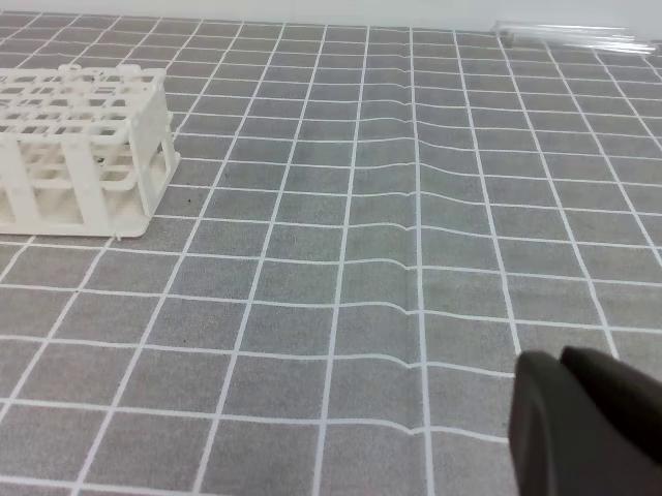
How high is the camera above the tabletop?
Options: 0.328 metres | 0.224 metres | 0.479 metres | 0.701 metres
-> 0.224 metres
